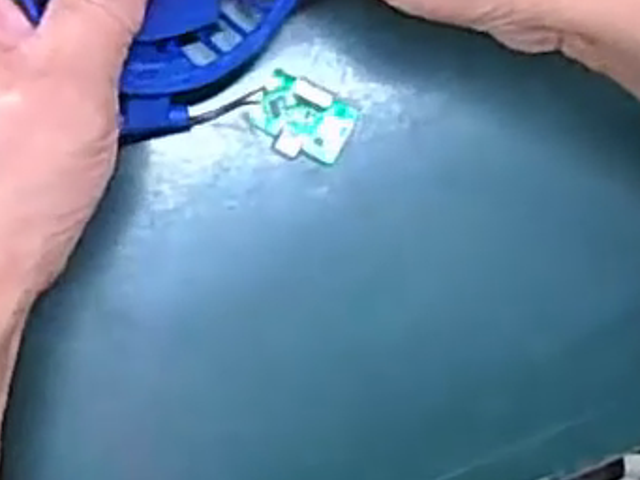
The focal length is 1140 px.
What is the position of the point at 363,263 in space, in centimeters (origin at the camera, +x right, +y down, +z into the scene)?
(1.4, 0.8, 37.7)

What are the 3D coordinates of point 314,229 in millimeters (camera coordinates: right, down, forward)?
(-2, -3, 374)

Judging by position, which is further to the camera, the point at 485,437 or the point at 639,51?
the point at 485,437

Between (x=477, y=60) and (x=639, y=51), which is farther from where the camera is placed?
(x=477, y=60)

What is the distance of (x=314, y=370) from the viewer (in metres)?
0.38

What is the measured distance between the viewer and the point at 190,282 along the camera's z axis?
0.37 metres

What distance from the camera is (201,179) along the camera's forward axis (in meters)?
0.37

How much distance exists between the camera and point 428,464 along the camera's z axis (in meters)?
0.38

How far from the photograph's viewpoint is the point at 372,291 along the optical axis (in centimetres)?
37.8

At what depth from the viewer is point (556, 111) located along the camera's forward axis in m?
0.38

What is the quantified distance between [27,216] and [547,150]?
0.18 m

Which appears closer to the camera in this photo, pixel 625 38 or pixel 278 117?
pixel 625 38

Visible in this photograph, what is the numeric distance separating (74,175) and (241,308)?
0.318 ft

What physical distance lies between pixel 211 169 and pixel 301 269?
4.4 cm

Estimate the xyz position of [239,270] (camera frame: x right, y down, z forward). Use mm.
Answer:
(-26, 10, 373)

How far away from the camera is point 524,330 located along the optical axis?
0.39 meters

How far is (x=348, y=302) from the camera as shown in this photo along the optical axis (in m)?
0.38

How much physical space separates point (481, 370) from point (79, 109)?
0.556 feet

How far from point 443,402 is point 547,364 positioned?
0.04m

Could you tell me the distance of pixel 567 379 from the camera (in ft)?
1.28

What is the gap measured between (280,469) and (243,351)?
4.1cm
